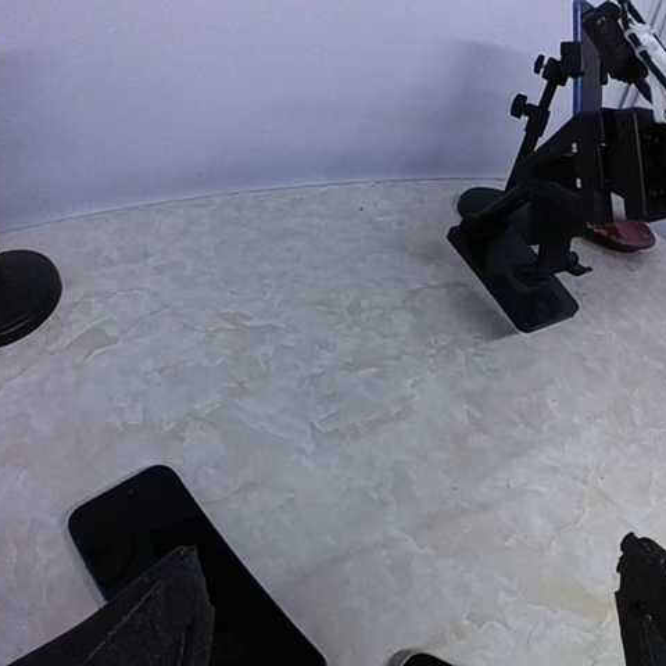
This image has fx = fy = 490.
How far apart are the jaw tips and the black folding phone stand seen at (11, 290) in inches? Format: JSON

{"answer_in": 15.1}

